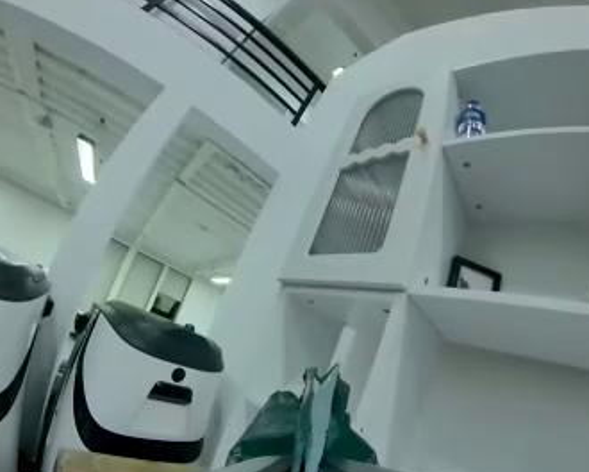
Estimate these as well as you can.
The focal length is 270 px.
Q1. Does point x=325, y=72 appear closer to the camera than point x=65, y=281 in this picture? Answer yes or no.
A1. no

Q2. Now determine: point x=425, y=238 or point x=325, y=265, which is farther from the camera? Answer in a sentence.
A2. Comparing how far point x=425, y=238 and point x=325, y=265 are from the camera, the farther is point x=325, y=265.

Q3. does point x=191, y=152 sit further than 4200 millimeters away from the lens
Answer yes or no.
A3. no

Q4. In the actual world, point x=191, y=152 is how far from point x=65, y=281, in millimeters? Answer in a sentence.
A4. The distance separating point x=191, y=152 and point x=65, y=281 is roughly 1666 millimeters.

Q5. From the camera, how far is point x=497, y=154, in millimeters? Answer in a sentence.
A5. Point x=497, y=154 has a depth from the camera of 452 millimeters.

Q6. How far back from the lens is point x=406, y=142, in millimeters? Answer in a sentence.
A6. Point x=406, y=142 appears at a camera distance of 560 millimeters.

Q7. If you measured straight from point x=406, y=142 to point x=325, y=265 with a ruler, what would you get, in millimeters? Answer in a sentence.
A7. Point x=406, y=142 and point x=325, y=265 are 313 millimeters apart.

Q8. Please estimate how far point x=425, y=238 lies from point x=497, y=154. [millimeters] Answer in a sentence.
A8. Measured point to point, point x=425, y=238 and point x=497, y=154 are 233 millimeters apart.

